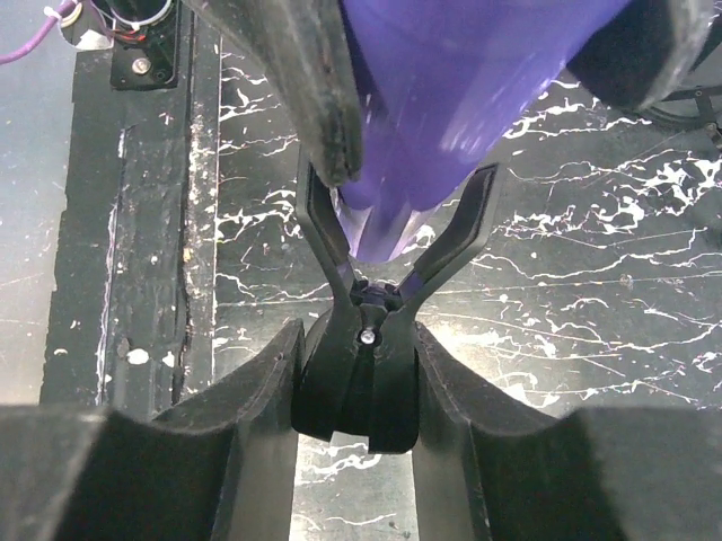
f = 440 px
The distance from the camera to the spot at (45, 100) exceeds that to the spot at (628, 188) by six centimetres.
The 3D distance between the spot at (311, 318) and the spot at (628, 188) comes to thirty-one centimetres.
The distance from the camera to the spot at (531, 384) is thirty-six centimetres.
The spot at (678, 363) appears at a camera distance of thirty-six centimetres.
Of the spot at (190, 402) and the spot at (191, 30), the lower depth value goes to the spot at (190, 402).
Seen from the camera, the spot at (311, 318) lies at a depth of thirty-nine centimetres.
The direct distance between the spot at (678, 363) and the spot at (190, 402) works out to forty-one centimetres.
